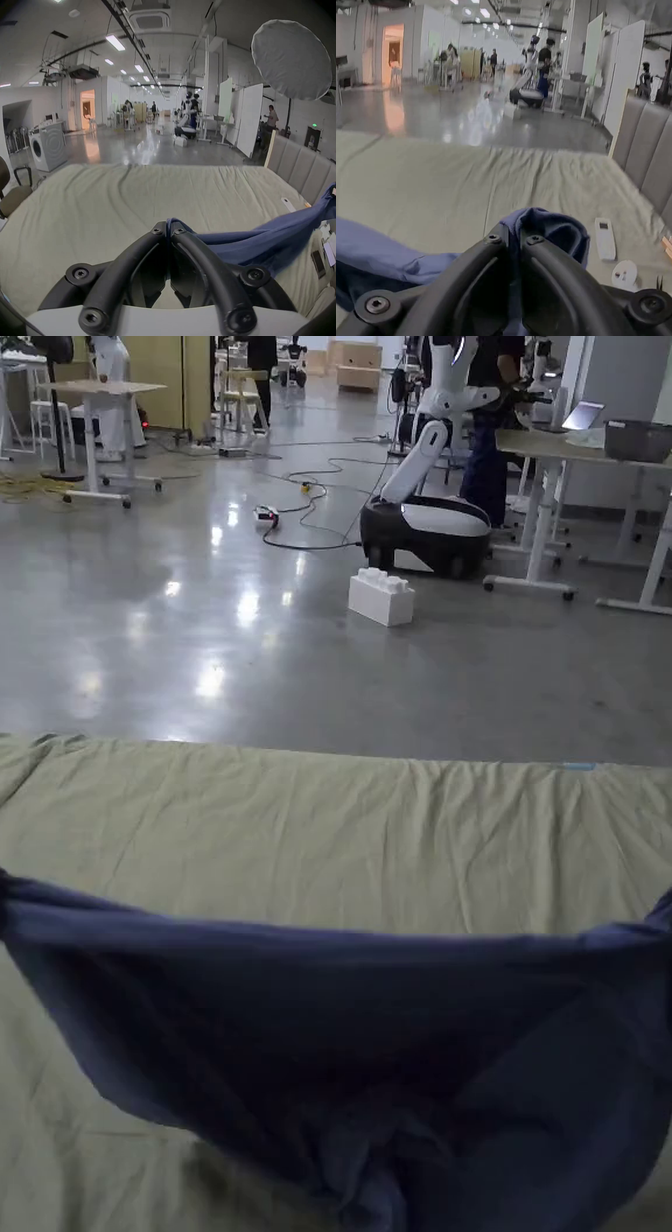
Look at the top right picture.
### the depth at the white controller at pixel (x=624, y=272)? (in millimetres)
It's 351mm away.

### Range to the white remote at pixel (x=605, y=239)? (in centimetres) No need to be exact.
Maybe 47cm.

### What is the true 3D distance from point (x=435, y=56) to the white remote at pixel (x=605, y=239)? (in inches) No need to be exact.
Best guess: 309in.

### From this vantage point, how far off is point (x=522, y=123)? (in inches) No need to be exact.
115in from the camera.

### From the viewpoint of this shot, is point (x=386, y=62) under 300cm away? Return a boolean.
False

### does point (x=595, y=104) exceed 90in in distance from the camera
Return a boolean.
True

